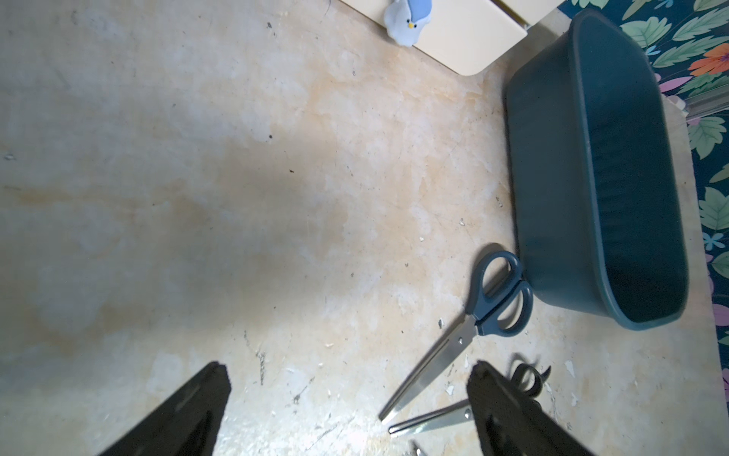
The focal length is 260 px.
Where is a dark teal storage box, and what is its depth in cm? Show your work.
Location: (588, 281)
Edge pixels: (570, 27), (611, 317)
Size in the image = √((611 - 570)² + (317 - 27)²) = 293 px
True size ≈ 20.5 cm
Distance = focal length × true size / size in the image = 260 × 20.5 / 293 = 18.2 cm
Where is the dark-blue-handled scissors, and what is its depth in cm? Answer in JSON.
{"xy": [484, 306], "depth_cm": 20.2}
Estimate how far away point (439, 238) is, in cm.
20.2
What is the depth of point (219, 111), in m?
0.145
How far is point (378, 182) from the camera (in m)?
0.184
